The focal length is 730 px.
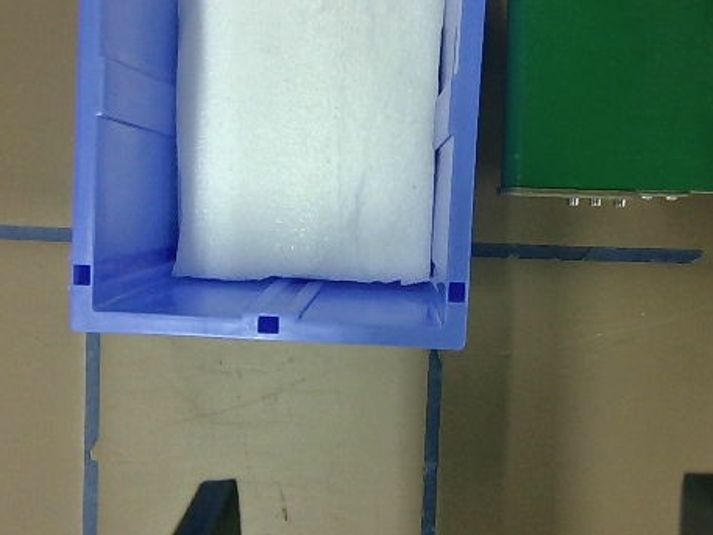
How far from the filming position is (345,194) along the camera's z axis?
1.584 ft

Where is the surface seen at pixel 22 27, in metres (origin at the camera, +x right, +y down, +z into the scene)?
(-0.234, -0.169, 0.518)

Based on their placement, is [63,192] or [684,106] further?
[63,192]

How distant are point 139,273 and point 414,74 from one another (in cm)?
21.4

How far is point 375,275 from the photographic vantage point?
489 millimetres

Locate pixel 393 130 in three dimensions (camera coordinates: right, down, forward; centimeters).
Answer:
(2.5, -9.1, 47.6)

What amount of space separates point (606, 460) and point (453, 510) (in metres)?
0.119

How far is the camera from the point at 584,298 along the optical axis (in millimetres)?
510

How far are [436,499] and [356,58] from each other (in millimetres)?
322

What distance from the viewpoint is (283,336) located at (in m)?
0.378

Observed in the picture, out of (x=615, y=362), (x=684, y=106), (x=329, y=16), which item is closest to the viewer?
(x=684, y=106)

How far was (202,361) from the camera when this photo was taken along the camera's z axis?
0.532 metres

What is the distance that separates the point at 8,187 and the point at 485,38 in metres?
0.354

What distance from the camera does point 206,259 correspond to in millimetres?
491

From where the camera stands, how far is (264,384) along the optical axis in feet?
1.748

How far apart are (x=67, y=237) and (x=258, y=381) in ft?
0.556

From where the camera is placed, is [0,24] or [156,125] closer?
[156,125]

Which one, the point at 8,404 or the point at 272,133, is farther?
the point at 8,404

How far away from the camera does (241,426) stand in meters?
0.539

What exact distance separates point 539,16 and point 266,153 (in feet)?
0.639

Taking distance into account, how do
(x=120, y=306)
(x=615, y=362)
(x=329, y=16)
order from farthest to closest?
1. (x=615, y=362)
2. (x=329, y=16)
3. (x=120, y=306)

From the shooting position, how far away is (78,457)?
1.803 feet

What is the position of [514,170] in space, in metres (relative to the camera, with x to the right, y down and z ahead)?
(0.097, -0.060, 0.441)
